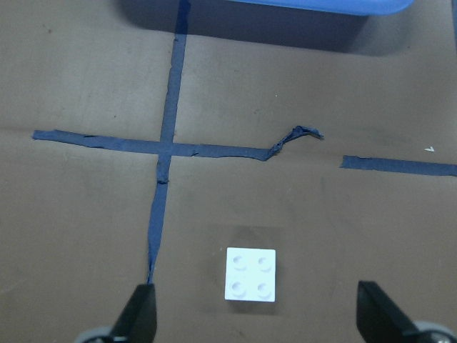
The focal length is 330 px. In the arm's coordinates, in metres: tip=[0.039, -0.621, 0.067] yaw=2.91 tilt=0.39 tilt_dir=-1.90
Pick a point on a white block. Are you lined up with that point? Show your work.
White block: pixel (250, 267)
Spot straight below the gripper: (246, 288)
Gap right in the image: about 0.003 m
Gap up in the image: about 0.012 m
Image right, in the arm's axes = (cos(yaw), sin(yaw)) = (cos(2.91), sin(2.91)) = (-0.973, 0.230)
Image up, in the arm's axes = (-sin(yaw), cos(yaw)) = (-0.230, -0.973)
Move = gap right * image right + gap up * image up = 0.003 * (-0.973, 0.230) + 0.012 * (-0.230, -0.973) = (-0.006, -0.011) m
New position = tip + move = (0.039, -0.621) + (-0.006, -0.011) = (0.033, -0.632) m
Length of the move = sqrt((-0.006)^2 + (-0.011)^2) = 0.013 m
Lined up (within 0.02 m)? 0.013 < 0.02, so yes
